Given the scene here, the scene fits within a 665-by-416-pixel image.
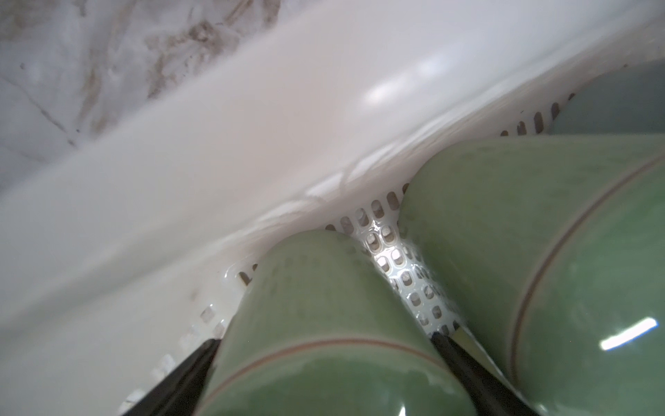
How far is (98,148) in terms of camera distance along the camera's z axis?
118 mm

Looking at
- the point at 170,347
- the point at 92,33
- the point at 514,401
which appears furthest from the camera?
the point at 170,347

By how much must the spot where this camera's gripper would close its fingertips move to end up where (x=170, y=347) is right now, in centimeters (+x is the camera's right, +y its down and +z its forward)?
(-10.0, 2.7, 5.2)

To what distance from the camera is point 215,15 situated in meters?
0.108

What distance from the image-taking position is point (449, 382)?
0.064m

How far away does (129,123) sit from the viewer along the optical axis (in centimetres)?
11.6

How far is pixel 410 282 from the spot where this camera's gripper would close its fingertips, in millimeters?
71

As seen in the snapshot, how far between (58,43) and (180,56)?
53 mm

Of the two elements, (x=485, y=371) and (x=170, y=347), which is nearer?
(x=485, y=371)

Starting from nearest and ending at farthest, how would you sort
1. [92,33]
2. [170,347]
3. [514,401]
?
[514,401], [92,33], [170,347]

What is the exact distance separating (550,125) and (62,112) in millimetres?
248

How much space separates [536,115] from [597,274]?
0.109 metres

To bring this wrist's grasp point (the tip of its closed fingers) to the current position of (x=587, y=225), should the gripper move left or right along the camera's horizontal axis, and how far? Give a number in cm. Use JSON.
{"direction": "right", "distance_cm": 5.9}

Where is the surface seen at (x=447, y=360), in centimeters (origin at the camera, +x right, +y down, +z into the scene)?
(4.1, 4.6, 8.0)

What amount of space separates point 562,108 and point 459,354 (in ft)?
0.437

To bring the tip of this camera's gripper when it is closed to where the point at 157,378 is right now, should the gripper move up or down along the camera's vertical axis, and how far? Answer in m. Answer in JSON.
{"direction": "down", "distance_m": 0.049}

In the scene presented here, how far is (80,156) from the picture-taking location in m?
0.118

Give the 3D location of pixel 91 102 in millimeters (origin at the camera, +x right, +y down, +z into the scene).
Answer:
(-114, -52, 113)

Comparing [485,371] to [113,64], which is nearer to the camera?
[485,371]

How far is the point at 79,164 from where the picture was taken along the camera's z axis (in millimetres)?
119

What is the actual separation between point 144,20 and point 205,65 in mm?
29

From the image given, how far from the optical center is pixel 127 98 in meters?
0.113

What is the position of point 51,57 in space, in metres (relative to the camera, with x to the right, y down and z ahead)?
(-0.127, -0.068, 0.107)

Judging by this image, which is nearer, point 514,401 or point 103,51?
point 514,401

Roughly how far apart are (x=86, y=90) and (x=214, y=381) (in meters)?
0.138

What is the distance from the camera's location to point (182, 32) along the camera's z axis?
0.108 meters

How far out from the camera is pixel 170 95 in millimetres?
114
